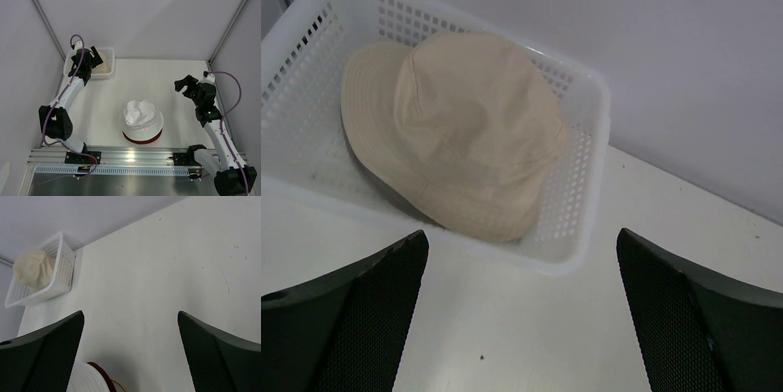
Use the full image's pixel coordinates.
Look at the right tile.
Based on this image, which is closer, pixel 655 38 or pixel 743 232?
pixel 655 38

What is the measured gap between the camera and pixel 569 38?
375 millimetres

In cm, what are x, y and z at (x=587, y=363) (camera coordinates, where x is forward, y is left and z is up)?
(38.9, -7.7, -20.3)

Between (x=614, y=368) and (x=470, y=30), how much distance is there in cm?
44.9

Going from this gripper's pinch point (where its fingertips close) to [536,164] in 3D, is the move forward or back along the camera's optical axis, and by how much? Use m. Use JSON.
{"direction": "forward", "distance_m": 0.159}

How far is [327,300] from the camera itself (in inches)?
2.94

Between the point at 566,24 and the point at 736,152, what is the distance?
313 millimetres

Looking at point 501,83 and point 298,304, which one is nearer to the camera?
point 298,304

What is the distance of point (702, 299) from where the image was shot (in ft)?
0.260

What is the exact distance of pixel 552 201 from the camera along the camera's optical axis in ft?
1.303

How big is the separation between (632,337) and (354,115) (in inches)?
16.85

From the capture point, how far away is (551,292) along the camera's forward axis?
40.2 centimetres

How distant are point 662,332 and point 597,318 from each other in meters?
0.331

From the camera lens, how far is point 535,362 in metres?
0.371

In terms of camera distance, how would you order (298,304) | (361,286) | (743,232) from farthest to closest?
1. (743,232)
2. (361,286)
3. (298,304)

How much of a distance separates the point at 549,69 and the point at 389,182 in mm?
236

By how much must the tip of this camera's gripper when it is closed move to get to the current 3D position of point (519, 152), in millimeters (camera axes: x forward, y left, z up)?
(148, 3, 61)

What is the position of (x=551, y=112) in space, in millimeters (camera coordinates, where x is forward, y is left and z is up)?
(315, -27, 85)

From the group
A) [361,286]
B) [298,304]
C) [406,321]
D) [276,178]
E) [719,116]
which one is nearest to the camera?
[298,304]

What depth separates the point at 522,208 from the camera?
361mm

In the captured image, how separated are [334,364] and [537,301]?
33.3 centimetres

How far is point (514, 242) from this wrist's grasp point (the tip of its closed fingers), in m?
0.255

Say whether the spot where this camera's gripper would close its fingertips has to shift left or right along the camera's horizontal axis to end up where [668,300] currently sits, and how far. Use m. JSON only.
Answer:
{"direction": "right", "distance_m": 0.046}

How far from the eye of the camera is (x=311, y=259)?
33.3 cm

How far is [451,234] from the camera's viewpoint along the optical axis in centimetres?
28.5

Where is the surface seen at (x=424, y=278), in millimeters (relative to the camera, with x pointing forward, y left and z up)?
(362, 113, -91)

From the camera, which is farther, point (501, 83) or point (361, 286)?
point (501, 83)
